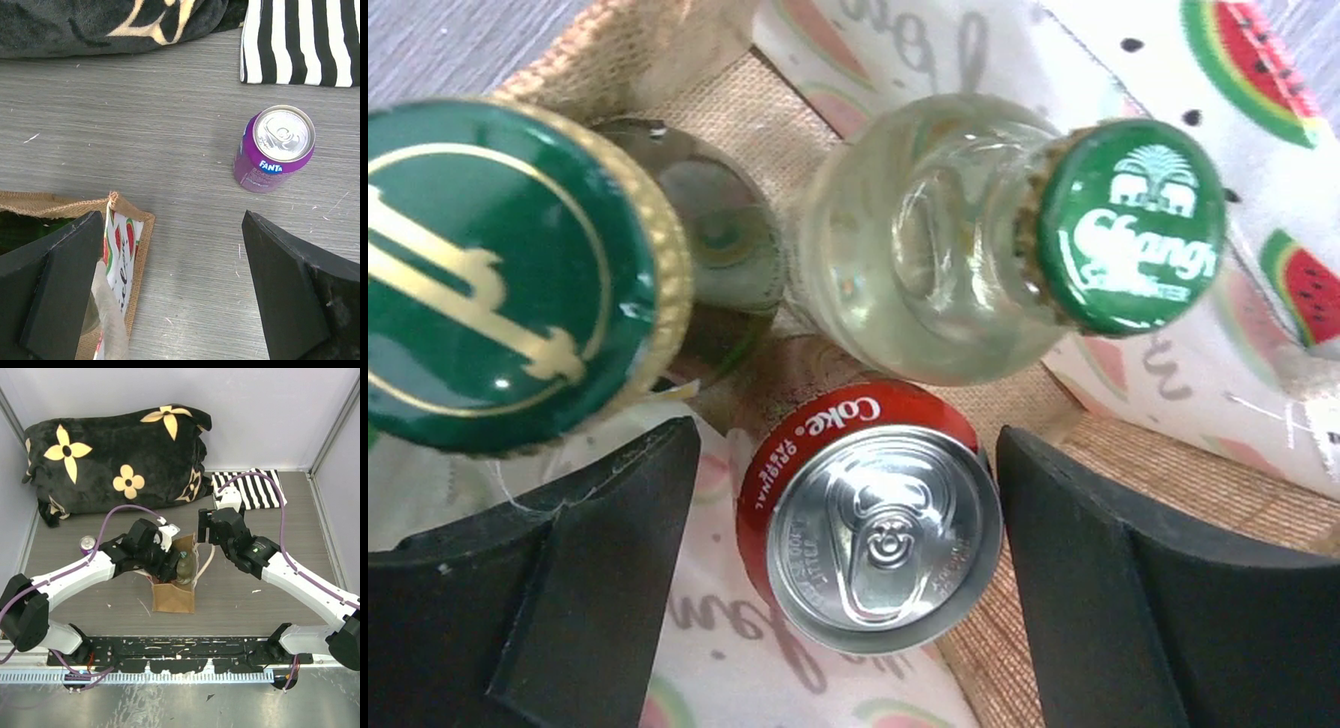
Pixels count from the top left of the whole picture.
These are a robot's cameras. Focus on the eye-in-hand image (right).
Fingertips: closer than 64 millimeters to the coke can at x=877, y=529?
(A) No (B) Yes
(B)

